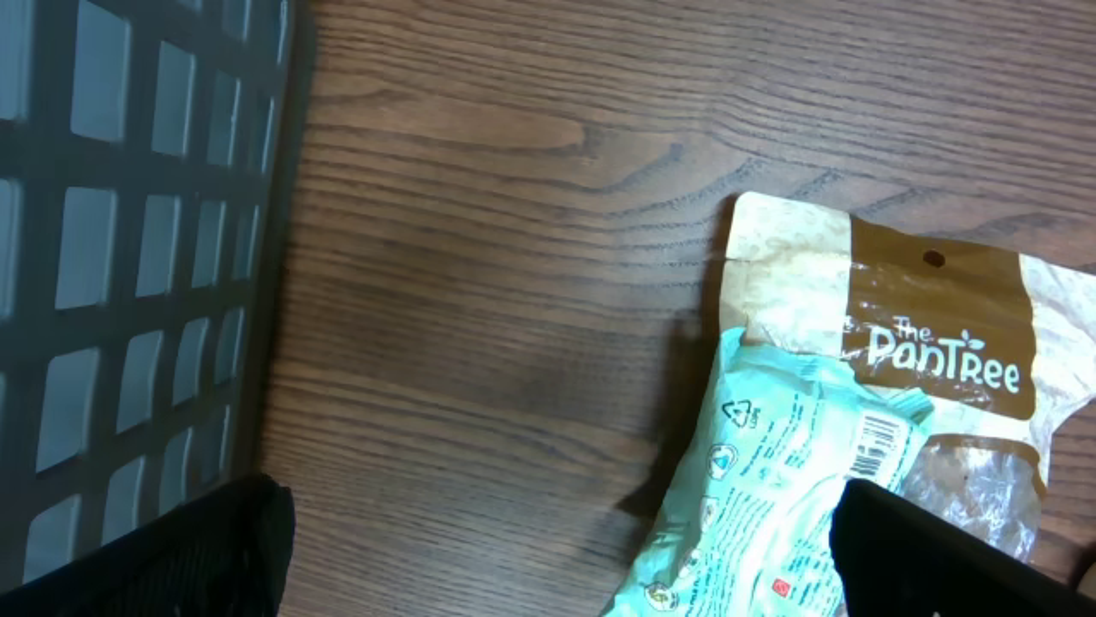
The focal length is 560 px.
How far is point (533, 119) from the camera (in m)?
0.226
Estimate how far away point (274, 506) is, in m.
0.096
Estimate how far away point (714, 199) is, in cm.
22.4
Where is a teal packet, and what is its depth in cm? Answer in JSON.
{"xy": [800, 434], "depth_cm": 18.0}
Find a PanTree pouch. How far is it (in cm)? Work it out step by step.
Location: (953, 317)
Opposite edges: (722, 310), (1062, 419)
Size in pixels = √((1062 − 722)² + (419 − 310)²) = 357 px
True size ≈ 12.9 cm
Distance = focal length × true size / size in pixels = 560 × 12.9 / 357 = 20.2 cm
